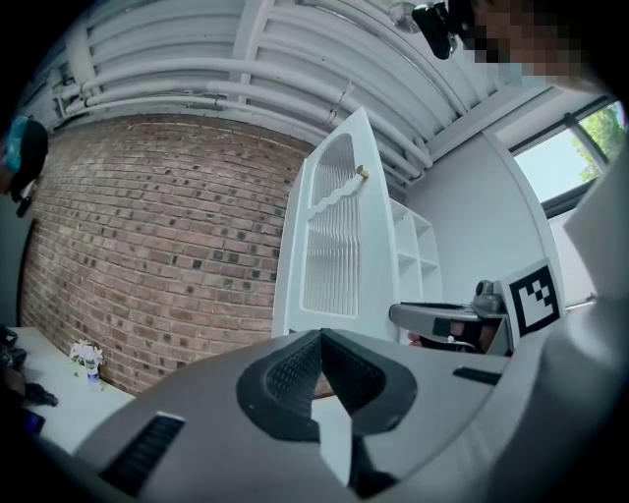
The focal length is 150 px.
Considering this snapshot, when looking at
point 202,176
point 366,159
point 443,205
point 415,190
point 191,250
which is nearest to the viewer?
point 366,159

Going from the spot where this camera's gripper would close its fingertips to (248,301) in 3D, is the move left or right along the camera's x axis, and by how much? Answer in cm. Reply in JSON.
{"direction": "left", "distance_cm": 31.5}

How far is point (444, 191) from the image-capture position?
1.101 metres

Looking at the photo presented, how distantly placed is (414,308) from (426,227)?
107.0 cm

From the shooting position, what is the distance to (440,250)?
1091 millimetres

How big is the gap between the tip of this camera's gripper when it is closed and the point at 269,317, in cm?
62.0

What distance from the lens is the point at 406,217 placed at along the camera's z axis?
828mm

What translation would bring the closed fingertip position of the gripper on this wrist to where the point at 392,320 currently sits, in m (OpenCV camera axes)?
(0.090, 0.036, 0.059)

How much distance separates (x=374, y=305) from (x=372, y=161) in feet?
0.871

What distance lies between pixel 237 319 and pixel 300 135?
1340mm

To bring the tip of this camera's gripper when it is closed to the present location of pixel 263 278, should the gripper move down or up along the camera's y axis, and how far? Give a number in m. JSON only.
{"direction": "down", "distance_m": 0.071}

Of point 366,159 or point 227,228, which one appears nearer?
point 366,159

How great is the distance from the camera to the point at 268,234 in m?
0.732

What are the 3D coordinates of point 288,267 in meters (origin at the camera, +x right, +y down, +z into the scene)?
(-0.084, 0.047, 0.435)

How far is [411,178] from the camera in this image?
50.75 inches

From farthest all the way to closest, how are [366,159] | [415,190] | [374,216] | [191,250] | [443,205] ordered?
[415,190] > [443,205] > [191,250] > [366,159] > [374,216]

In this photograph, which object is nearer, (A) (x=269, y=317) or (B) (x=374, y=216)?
(B) (x=374, y=216)

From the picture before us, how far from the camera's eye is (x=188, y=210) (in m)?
0.583

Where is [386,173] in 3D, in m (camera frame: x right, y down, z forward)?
(0.765, -0.862, 1.423)

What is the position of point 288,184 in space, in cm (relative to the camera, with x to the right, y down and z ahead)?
(-17.5, -42.1, 86.2)

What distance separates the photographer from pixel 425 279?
88.1cm

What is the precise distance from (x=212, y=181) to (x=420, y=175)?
169.2cm

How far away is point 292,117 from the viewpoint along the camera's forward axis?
85.2cm

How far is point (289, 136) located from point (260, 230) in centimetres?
86.5

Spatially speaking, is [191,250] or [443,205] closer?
[191,250]

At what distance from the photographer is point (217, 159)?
70.5cm

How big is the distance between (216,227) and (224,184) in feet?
0.859
